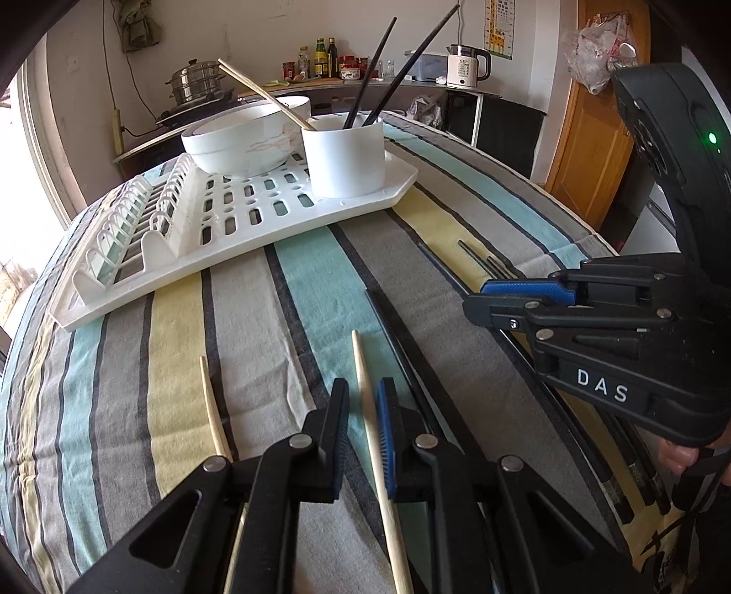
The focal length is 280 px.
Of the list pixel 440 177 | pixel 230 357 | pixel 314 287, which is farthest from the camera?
pixel 440 177

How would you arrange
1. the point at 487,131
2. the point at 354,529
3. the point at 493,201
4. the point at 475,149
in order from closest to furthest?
1. the point at 354,529
2. the point at 493,201
3. the point at 475,149
4. the point at 487,131

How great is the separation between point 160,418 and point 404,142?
0.420 meters

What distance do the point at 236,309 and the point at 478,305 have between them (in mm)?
143

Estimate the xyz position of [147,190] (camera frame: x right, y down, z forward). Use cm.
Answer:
(-31.3, -18.1, 29.3)

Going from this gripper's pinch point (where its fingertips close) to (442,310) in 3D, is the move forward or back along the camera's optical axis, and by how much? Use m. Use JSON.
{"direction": "forward", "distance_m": 0.029}

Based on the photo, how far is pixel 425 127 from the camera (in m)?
0.415

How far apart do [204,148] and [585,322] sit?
317 millimetres

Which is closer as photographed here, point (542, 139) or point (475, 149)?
point (475, 149)

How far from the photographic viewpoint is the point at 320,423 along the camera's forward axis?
8.8cm

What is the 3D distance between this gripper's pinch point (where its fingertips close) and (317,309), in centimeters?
5.4

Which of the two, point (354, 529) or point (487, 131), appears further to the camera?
point (487, 131)

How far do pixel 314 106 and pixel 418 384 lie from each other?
1.563m

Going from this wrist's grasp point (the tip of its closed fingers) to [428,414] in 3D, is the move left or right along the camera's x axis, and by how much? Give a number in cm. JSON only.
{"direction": "right", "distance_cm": 3.1}

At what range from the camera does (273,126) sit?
21.9cm

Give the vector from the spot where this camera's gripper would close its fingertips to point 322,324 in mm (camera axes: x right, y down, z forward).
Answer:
(-21, -29, 24)

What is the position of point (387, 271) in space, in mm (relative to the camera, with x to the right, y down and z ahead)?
(17, -27, 179)

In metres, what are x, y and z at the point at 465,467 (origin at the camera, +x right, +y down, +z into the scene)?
(0.028, 0.041, 0.064)

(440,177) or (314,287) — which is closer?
(314,287)

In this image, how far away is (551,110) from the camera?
1177 mm

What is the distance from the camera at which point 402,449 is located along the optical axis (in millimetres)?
75

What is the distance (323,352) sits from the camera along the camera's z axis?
143 mm

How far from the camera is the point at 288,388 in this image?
0.131 metres

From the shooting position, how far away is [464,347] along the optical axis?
144mm

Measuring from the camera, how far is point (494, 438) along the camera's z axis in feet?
0.367

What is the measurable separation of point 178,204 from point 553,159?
226.3cm

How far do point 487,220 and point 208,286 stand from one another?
0.761 ft
